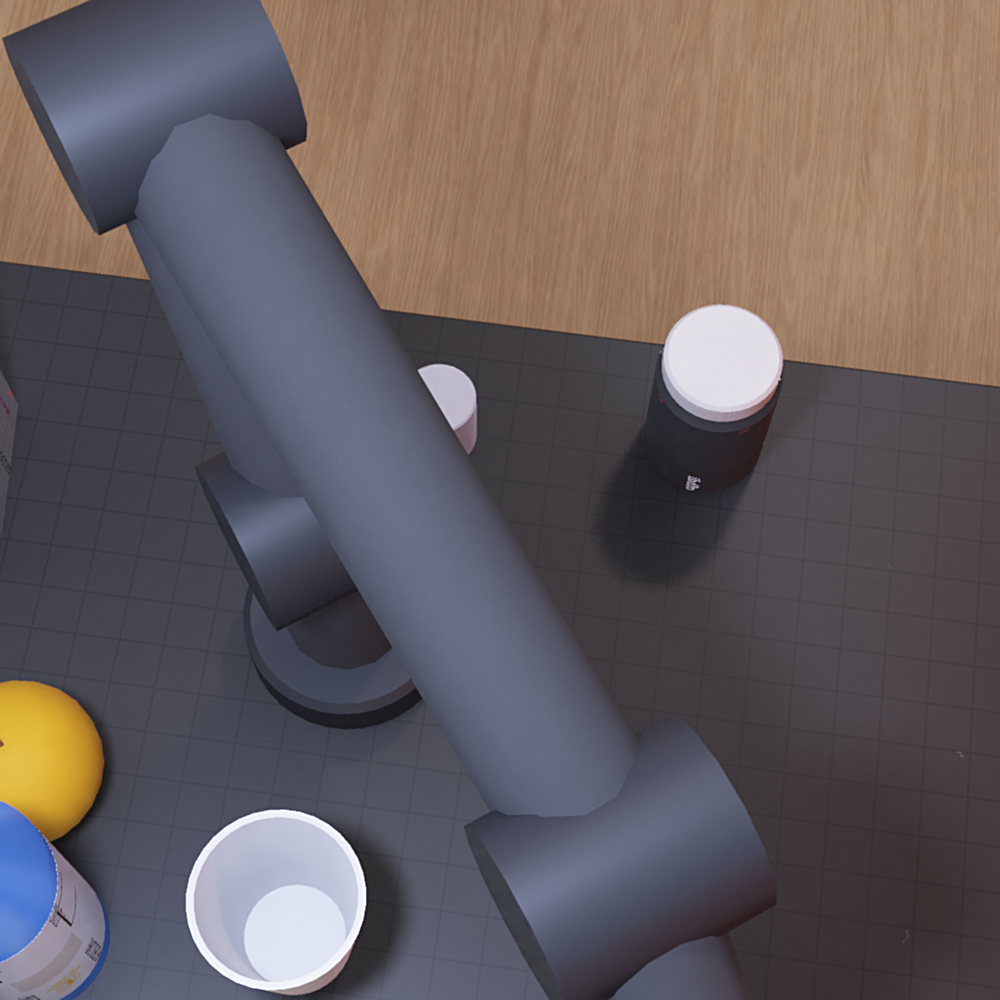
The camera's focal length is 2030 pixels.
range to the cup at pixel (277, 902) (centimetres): 95.5
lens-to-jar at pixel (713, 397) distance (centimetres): 94.6
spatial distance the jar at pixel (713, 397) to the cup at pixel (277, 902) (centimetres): 31.3
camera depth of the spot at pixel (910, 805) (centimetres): 97.8
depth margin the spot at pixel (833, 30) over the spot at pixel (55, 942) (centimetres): 111.5
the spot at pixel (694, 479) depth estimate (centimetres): 101.9
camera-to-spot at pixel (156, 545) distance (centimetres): 102.5
